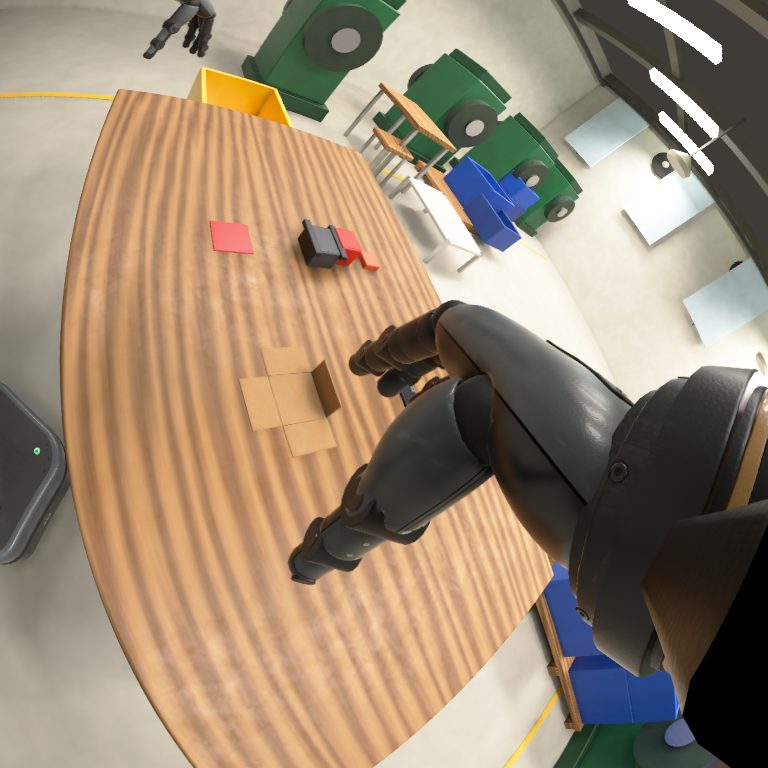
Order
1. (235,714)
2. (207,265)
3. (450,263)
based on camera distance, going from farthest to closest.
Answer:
(450,263), (207,265), (235,714)

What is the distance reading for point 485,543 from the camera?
82.2 cm

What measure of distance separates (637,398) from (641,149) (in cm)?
591.6

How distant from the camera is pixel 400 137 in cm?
407.8

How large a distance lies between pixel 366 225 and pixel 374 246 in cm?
10.2

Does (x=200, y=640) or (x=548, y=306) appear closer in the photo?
(x=200, y=640)

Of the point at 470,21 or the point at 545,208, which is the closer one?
the point at 470,21

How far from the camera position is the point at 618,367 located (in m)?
6.819

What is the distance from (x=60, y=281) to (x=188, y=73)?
113.93 inches

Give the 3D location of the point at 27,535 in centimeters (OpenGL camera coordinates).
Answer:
(-96.9, -41.2, -54.9)

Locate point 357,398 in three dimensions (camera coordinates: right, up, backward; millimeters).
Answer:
(-57, -31, -765)

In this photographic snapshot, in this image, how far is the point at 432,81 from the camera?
3606 millimetres

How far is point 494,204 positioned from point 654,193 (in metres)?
5.026

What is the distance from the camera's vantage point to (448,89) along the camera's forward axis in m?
3.470

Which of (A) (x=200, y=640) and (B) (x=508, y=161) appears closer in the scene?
(A) (x=200, y=640)

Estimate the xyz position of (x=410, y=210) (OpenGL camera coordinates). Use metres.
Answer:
(0.276, 1.810, -3.398)

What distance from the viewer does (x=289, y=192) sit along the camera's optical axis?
3.069ft

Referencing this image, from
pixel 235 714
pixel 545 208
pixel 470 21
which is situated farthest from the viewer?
pixel 545 208

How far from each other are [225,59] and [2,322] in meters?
4.160

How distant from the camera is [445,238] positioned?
9.254 ft

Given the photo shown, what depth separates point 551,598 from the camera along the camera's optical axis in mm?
1872

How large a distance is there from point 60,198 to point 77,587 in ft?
5.778

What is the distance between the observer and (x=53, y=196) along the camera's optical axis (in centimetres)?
105.4
